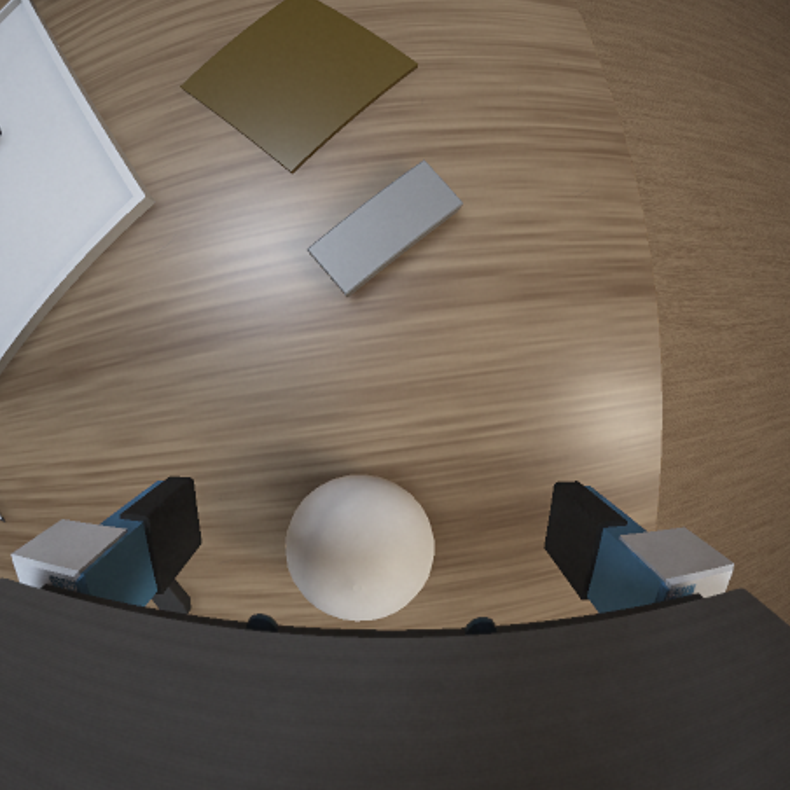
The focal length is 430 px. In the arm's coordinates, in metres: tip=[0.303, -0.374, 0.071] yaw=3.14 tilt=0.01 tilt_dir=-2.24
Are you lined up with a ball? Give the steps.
Ball: at (359, 547)
Going straight down, the gripper lands at: (372, 443)
Error right in the image ≈ -0.005 m
Error up in the image ≈ -0.024 m
Image right, in the arm's axes = (cos(yaw), sin(yaw)) = (cos(3.14), sin(3.14)) = (-1.000, 0.002)
Image up, in the arm's axes = (-sin(yaw), cos(yaw)) = (-0.002, -1.000)
Move = error right × image right + error up × image up = -0.005 × (-1.000, 0.002) + (-0.024) × (-0.002, -1.000) = (0.005, 0.024) m
Target = tip + move = (0.303, -0.374) + (0.005, 0.024) = (0.308, -0.350) m
Length of the move = √(0.005² + 0.024²) = 0.025 m
Lined up (within 0.02 m)? 0.025 ≥ 0.02, so no
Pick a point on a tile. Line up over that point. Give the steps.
Tile: at (297, 77)
Going straight down, the gripper lands at: (372, 443)
Error right in the image ≈ -0.040 m
Error up in the image ≈ 0.194 m
Image right, in the arm's axes = (cos(yaw), sin(yaw)) = (cos(3.14), sin(3.14)) = (-1.000, 0.002)
Image up, in the arm's axes = (-sin(yaw), cos(yaw)) = (-0.002, -1.000)
Move = error right × image right + error up × image up = -0.040 × (-1.000, 0.002) + 0.194 × (-0.002, -1.000) = (0.040, -0.194) m
Target = tip + move = (0.303, -0.374) + (0.040, -0.194) = (0.343, -0.568) m
Length of the move = √(0.040² + (-0.194)²) = 0.198 m
Already lined up (within 0.02 m)? 0.198 ≥ 0.02, so no
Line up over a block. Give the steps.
Block: at (385, 228)
Going straight down, the gripper lands at: (372, 443)
Error right in the image ≈ 0.005 m
Error up in the image ≈ 0.102 m
Image right, in the arm's axes = (cos(yaw), sin(yaw)) = (cos(3.14), sin(3.14)) = (-1.000, 0.002)
Image up, in the arm's axes = (-sin(yaw), cos(yaw)) = (-0.002, -1.000)
Move = error right × image right + error up × image up = 0.005 × (-1.000, 0.002) + 0.102 × (-0.002, -1.000) = (-0.005, -0.102) m
Target = tip + move = (0.303, -0.374) + (-0.005, -0.102) = (0.298, -0.476) m
Length of the move = √((-0.005)² + (-0.102)²) = 0.102 m
Already lined up (within 0.02 m)? 0.102 ≥ 0.02, so no
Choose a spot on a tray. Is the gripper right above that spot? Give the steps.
Tray: at (2, 201)
Going straight down, the gripper lands at: (372, 443)
Error right in the image ≈ -0.242 m
Error up in the image ≈ 0.154 m
Image right, in the arm's axes = (cos(yaw), sin(yaw)) = (cos(3.14), sin(3.14)) = (-1.000, 0.002)
Image up, in the arm's axes = (-sin(yaw), cos(yaw)) = (-0.002, -1.000)
Move = error right × image right + error up × image up = -0.242 × (-1.000, 0.002) + 0.154 × (-0.002, -1.000) = (0.242, -0.154) m
Target = tip + move = (0.303, -0.374) + (0.242, -0.154) = (0.545, -0.528) m
Length of the move = √(0.242² + (-0.154)²) = 0.287 m
Lined up (within 0.02 m)? 0.287 ≥ 0.02, so no
